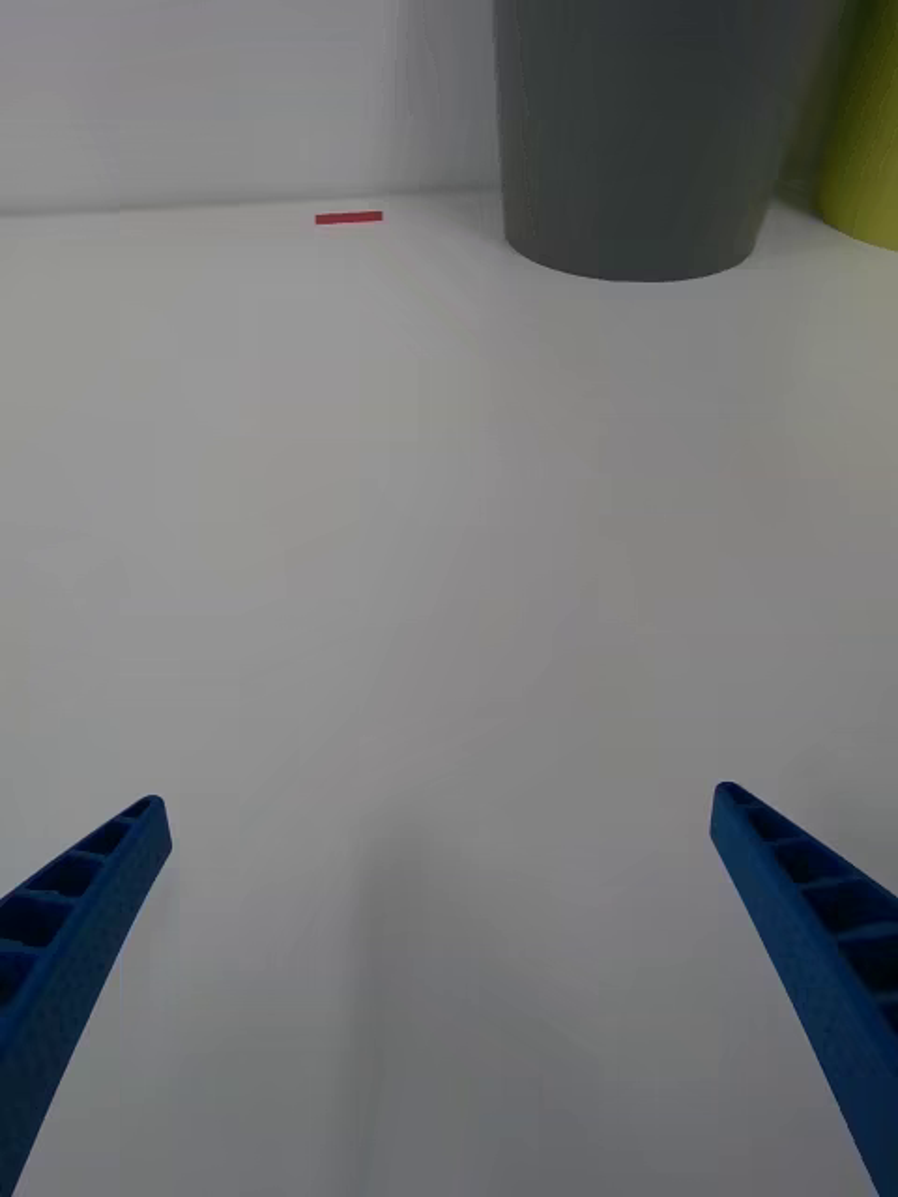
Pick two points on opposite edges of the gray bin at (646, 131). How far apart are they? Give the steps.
Physical size ≈ 15.7 cm
Edge pixels: (500, 141), (792, 141)
Size in the image = 792 - 500 = 292 px
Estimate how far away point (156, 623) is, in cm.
23.5
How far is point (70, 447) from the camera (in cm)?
30.6
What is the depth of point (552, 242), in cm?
41.8
